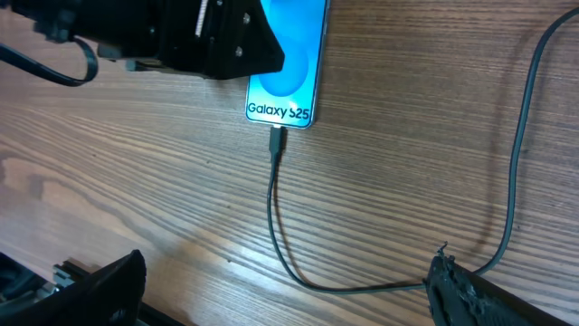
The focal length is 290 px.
- jaw tip to the phone distance (inches): 7.6
